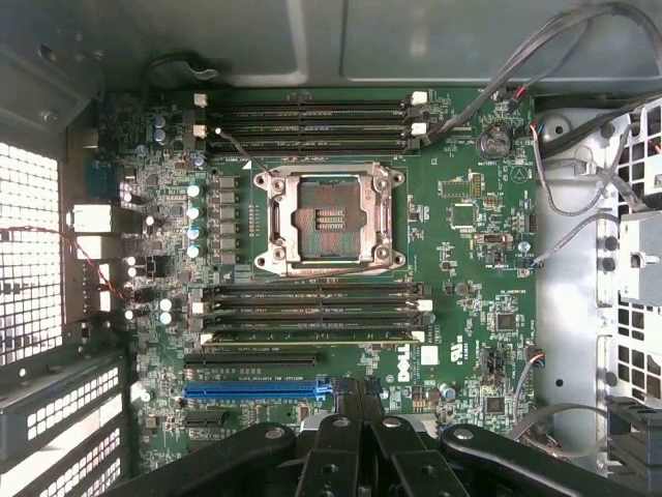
Q1. From this vantage point, how far off is the spot at [530, 242]?
a. 11.2 inches b. 19.5 inches
A1. a. 11.2 inches

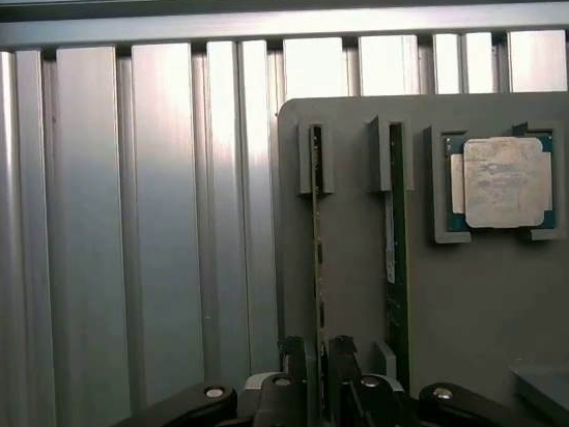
Q2. From this vantage point, how far off is the spot at [153, 57]?
a. 12.7 inches b. 8.4 inches c. 28.6 inches d. 19.0 inches
A2. b. 8.4 inches

